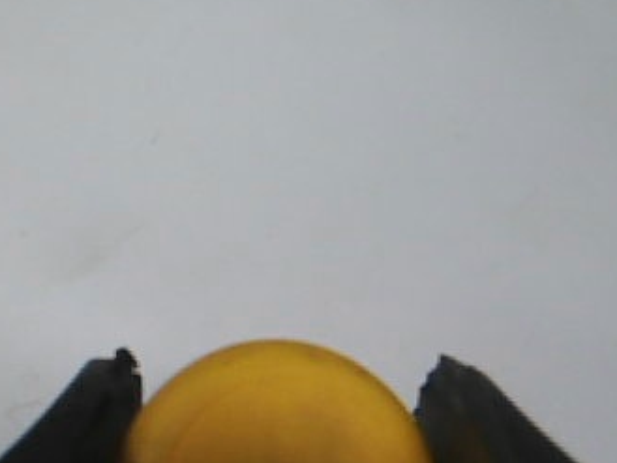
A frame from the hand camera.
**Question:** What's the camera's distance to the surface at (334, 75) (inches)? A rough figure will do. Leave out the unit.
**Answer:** 8

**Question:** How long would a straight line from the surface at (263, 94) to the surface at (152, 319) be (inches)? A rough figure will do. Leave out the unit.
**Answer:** 2

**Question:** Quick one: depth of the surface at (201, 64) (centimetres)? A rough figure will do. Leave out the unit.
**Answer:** 21

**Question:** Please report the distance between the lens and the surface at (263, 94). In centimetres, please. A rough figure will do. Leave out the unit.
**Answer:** 20

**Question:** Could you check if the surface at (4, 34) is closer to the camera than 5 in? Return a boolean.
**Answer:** false

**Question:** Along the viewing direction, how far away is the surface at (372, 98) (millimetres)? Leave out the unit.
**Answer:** 209

